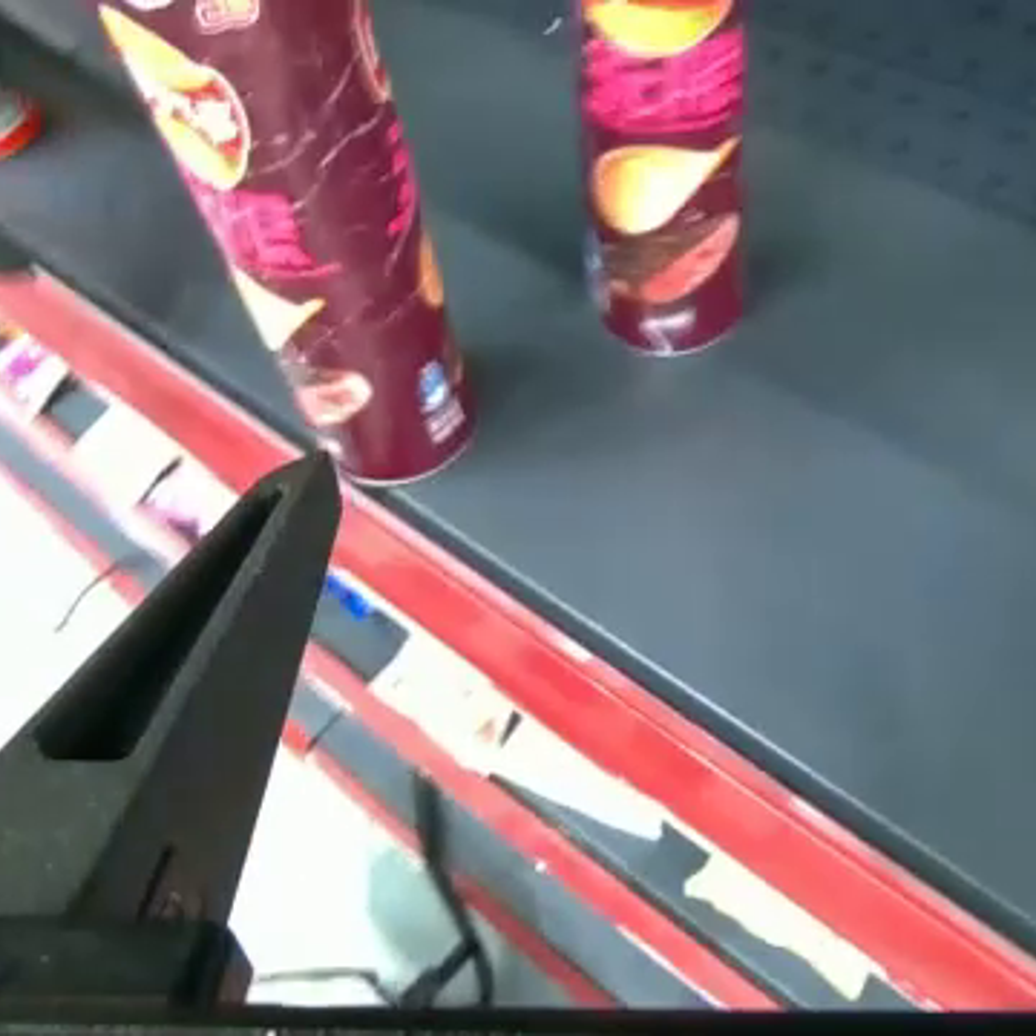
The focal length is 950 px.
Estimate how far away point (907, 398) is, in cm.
37.7
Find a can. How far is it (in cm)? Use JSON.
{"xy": [260, 76], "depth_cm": 21.0}
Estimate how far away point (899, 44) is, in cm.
42.4
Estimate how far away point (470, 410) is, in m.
0.362
